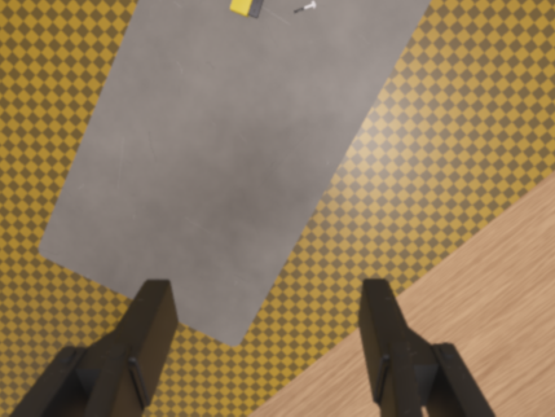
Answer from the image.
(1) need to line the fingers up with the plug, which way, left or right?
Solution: Should be left.
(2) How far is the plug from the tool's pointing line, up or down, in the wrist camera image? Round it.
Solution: 10 cm up in the wrist view.
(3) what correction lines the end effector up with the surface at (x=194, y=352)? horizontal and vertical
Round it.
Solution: 11 cm left and 28 cm down should do it.
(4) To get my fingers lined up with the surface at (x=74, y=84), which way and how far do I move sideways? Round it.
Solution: It's 22 cm left.
